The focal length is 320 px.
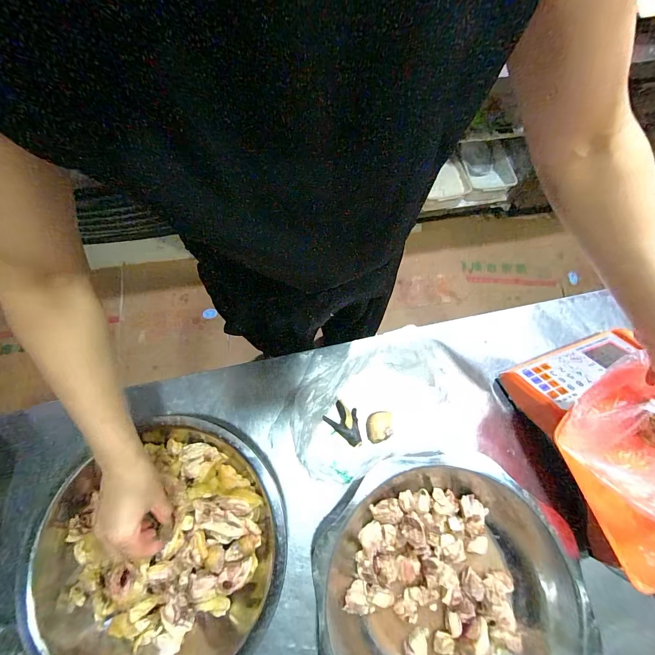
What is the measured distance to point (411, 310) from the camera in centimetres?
152.3

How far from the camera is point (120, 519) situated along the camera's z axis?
35.2cm

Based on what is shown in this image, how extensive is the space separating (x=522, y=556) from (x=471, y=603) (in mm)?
100

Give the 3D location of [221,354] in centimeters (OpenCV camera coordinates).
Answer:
(-50.2, 12.8, 150.6)

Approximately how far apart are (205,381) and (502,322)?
0.570 metres

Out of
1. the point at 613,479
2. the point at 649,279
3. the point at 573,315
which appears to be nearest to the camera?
the point at 649,279

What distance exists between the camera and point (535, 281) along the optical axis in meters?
1.577

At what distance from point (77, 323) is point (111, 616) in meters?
0.409

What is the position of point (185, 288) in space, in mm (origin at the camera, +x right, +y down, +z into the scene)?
(-685, -186, 1533)

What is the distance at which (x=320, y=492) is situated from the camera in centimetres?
51.9

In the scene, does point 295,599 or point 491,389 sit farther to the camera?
point 491,389

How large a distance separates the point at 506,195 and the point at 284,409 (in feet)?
4.791

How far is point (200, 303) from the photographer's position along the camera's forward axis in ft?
5.076

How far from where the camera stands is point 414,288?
1538 millimetres

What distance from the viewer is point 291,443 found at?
536 millimetres

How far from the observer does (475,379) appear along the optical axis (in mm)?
576

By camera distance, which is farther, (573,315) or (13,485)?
(573,315)

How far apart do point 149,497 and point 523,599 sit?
1.733 ft

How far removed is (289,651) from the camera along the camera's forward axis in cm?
45.2

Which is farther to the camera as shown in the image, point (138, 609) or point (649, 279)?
point (138, 609)

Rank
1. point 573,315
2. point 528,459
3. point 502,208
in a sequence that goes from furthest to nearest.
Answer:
point 502,208
point 573,315
point 528,459

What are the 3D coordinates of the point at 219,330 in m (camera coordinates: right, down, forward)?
(-0.525, 0.016, 1.555)

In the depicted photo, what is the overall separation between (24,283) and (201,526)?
0.370 m
